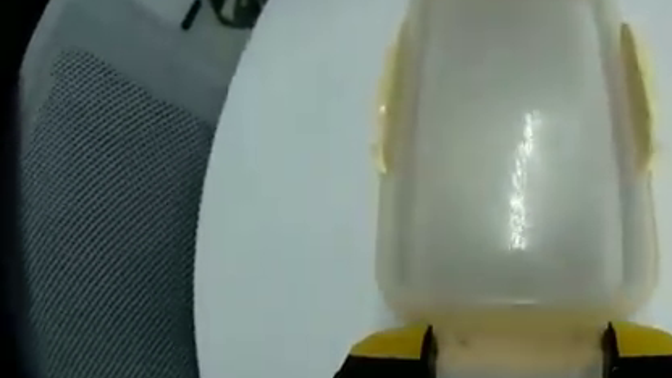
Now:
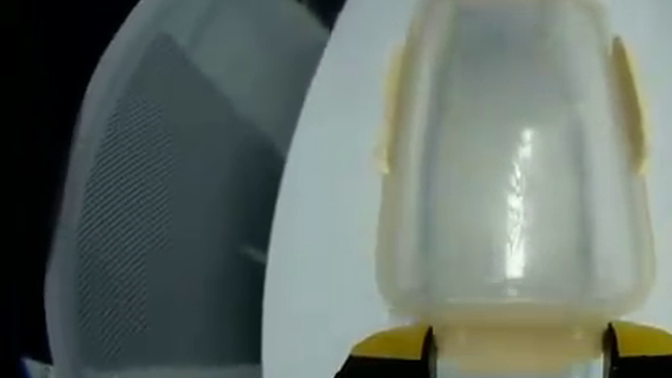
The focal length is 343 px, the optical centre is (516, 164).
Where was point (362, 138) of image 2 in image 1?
[269, 255]
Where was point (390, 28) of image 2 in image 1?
[306, 54]
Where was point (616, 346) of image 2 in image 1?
on the gripper
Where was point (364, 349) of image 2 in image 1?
on the gripper
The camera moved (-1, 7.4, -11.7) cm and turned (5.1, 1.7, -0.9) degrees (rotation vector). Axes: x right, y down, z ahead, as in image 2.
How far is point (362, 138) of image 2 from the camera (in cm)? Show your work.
Same point in image 1: (269, 255)
Lens distortion: too large to triangulate
Depth ~ 24.1 cm
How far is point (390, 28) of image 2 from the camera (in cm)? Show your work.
Same point in image 1: (306, 54)
Lens distortion: too large to triangulate
Depth ~ 28.4 cm
